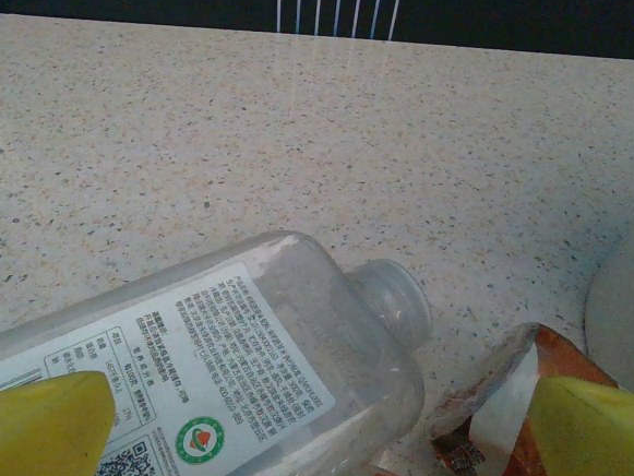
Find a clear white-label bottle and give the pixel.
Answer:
(239, 384)

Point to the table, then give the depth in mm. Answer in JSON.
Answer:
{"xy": [294, 122], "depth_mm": 307}

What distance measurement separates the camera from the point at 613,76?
1.358 feet

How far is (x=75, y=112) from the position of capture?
0.29 metres

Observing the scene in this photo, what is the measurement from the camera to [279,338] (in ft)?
0.44

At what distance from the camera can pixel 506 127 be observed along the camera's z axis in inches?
13.03

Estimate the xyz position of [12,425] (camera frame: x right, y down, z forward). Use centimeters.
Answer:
(-4.9, 3.0, 6.7)

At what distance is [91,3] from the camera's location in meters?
0.39

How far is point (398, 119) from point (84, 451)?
0.969ft

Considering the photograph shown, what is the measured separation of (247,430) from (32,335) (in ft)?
0.23

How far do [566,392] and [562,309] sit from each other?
156 millimetres

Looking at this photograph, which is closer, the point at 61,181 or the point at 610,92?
the point at 61,181

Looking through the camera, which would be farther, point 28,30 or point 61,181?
point 28,30

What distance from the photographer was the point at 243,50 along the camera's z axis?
378 mm

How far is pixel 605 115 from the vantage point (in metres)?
0.36

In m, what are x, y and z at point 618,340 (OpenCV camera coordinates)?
(0.127, 0.043, 0.178)

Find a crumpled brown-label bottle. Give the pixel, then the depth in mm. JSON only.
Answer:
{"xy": [554, 356], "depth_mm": 125}

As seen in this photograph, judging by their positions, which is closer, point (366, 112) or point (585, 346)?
point (585, 346)

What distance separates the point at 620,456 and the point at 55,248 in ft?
0.76

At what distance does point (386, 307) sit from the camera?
15.4 cm
